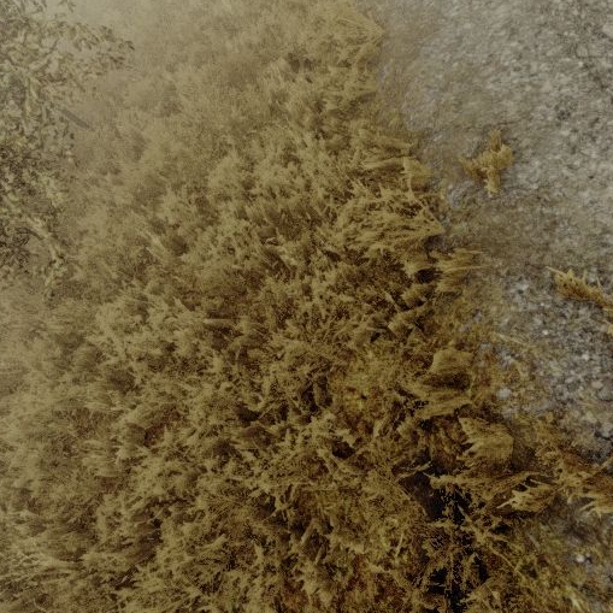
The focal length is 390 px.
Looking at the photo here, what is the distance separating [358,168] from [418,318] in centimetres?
137

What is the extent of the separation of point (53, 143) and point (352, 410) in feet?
16.4

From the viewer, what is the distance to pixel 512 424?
93.2 inches

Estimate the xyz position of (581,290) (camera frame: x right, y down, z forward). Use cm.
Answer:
(149, -9, 212)

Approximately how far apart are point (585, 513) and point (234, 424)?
7.28 feet

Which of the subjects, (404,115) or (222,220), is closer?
(404,115)

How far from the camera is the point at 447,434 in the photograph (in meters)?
2.71

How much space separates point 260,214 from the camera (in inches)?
149

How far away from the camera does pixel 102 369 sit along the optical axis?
3.73 m

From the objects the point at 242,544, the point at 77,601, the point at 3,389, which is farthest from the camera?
the point at 3,389

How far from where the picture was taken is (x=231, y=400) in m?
3.09

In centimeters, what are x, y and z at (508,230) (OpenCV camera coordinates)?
(133, -51, 254)

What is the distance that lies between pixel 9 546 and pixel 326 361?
3.17 metres

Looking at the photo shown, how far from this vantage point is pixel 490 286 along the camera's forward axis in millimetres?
2551

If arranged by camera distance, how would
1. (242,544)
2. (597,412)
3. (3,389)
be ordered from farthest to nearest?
(3,389), (242,544), (597,412)

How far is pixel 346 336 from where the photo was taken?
3.10 meters

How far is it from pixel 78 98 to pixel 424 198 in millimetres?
4163

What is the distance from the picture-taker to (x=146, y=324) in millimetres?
3865

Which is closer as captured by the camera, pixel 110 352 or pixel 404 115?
pixel 404 115

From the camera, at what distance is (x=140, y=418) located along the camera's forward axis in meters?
3.49

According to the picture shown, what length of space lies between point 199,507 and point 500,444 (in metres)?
1.98

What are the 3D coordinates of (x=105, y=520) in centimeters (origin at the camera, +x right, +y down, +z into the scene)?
(-163, 172, 320)

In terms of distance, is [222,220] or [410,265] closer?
[410,265]
